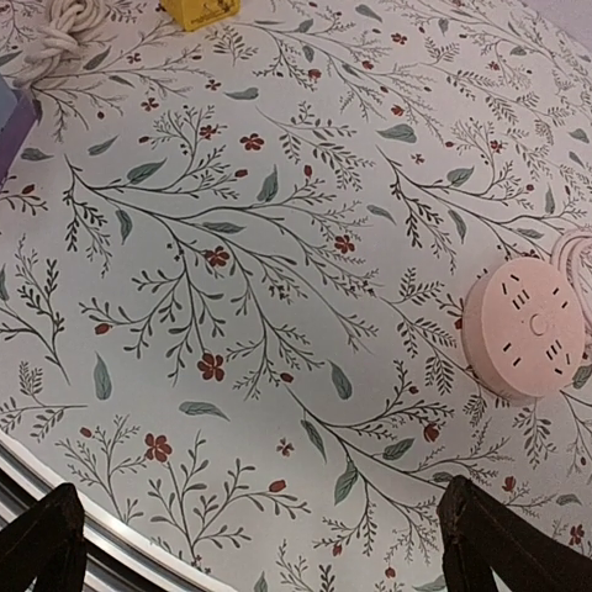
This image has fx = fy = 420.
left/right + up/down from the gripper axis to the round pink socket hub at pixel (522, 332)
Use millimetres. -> 181 millimetres to the right and 40 millimetres down
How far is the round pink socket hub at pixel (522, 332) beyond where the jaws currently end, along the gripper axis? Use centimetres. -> around 15.0 centimetres
